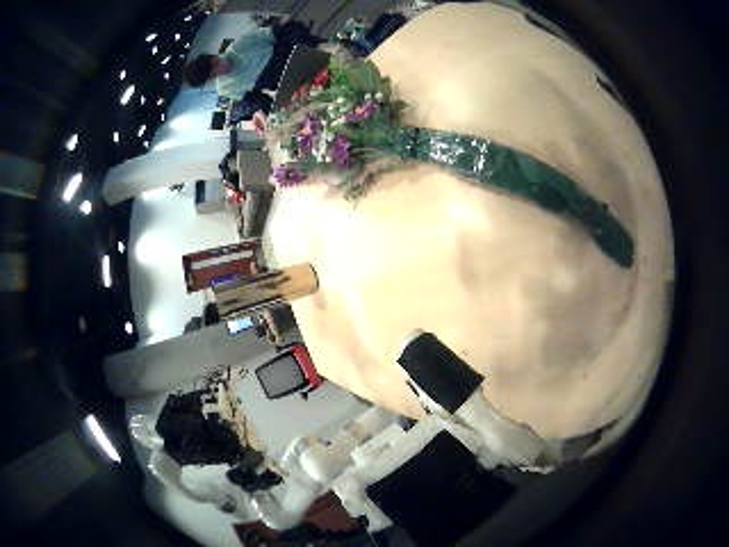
If I'm looking through this camera, how far away is the spot at [292, 233]?

56.9cm.

whats closer to the camera the spot at [288, 176] or the spot at [317, 411]

The spot at [288, 176].

Estimate the camera's range to the spot at [342, 399].

198.0cm.

